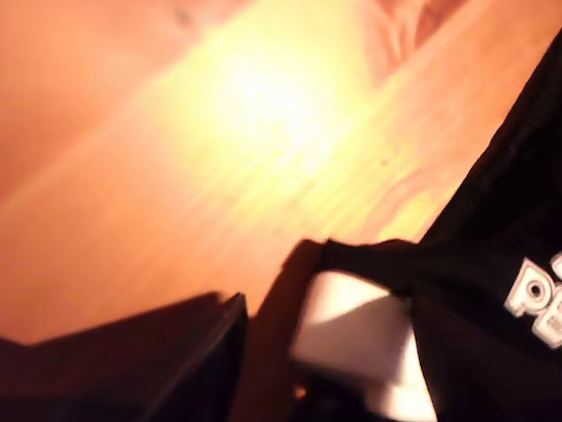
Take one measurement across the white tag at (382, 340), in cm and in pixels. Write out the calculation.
Real size ≈ 2.8 cm
Edge pixels: (356, 387), (403, 304)
Size in pixels = sqrt((403 - 356)^2 + (387 - 304)^2) = 95 px
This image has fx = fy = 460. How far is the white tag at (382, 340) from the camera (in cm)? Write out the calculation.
Depth = focal length * real size / size in pixels = 460 * 2.8 / 95 = 13.6 cm
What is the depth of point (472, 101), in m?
0.181
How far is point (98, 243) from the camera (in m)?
0.131
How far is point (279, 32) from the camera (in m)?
0.148
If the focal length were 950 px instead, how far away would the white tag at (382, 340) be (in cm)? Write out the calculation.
Depth = focal length * real size / size in pixels = 950 * 2.8 / 95 = 28.0 cm
